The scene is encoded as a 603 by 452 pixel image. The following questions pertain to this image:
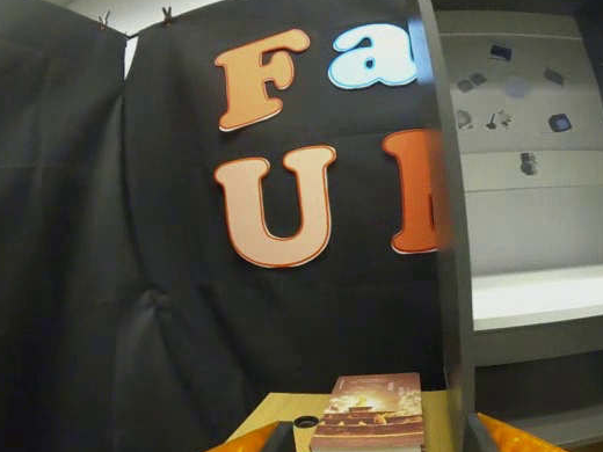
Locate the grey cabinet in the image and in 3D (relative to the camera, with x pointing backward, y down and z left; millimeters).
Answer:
(445, 183), at (-371, -53, -149)

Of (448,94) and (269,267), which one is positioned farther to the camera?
(269,267)

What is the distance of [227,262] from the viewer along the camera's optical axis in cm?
97.6

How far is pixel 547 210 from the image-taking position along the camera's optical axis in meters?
0.577

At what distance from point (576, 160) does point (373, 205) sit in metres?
0.452

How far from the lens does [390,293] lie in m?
0.827

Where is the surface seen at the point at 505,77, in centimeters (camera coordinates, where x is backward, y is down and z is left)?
(-60.1, -34.5, -37.3)

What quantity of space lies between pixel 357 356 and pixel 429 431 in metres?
0.297

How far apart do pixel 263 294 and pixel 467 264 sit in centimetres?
67.1

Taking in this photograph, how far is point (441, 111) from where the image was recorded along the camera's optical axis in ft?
1.138

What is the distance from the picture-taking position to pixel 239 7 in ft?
3.154

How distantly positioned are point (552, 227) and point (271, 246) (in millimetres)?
634

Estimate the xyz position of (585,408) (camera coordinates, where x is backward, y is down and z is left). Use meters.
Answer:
(-0.354, 0.292, -0.387)

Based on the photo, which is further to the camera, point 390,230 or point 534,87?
point 390,230

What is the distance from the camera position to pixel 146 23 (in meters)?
1.027

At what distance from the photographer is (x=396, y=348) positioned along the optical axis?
827 mm

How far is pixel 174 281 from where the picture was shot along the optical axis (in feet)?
3.223
